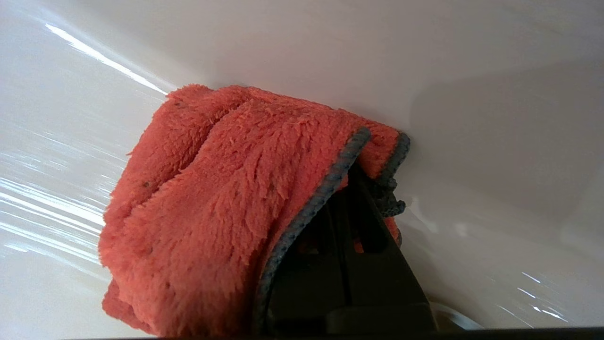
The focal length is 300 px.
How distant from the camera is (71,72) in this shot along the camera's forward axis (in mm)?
119

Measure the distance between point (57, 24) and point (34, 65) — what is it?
0.018 meters

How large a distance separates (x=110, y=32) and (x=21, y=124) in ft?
0.180

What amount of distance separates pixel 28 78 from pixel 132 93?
1.52 inches

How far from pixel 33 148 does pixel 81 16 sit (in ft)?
0.196

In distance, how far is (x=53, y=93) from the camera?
0.121 meters

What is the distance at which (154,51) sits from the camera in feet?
0.394

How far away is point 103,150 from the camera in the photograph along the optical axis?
13.1 cm

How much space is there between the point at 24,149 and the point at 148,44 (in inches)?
2.86

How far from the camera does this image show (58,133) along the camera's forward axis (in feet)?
0.418

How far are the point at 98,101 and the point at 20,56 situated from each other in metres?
0.031

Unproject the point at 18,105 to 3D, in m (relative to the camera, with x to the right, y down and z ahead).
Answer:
(-0.115, -0.027, 0.122)

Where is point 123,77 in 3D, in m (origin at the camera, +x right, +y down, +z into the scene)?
(-0.072, -0.038, 0.122)

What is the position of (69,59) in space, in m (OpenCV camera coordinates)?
(-0.091, -0.044, 0.118)

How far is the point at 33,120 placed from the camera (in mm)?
125

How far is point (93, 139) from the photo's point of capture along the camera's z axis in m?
0.129

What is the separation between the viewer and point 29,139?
5.05 inches

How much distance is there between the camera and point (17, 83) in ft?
0.391
